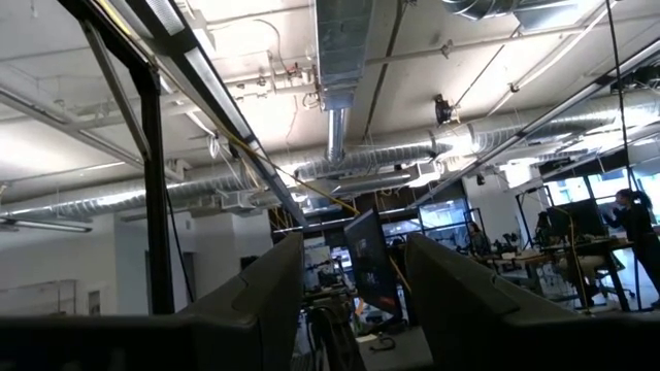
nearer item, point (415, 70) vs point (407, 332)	Point (407, 332).
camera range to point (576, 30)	3.26 meters.
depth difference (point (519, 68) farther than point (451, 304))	3.82 meters.
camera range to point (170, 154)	4.45 meters.
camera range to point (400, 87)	3.92 meters.
